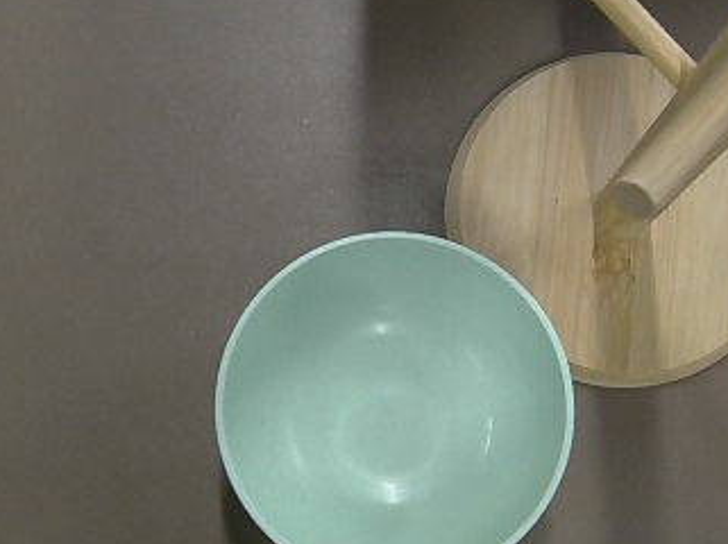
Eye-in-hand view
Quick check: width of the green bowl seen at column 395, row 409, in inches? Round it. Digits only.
5
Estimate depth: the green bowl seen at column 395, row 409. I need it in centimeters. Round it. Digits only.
44
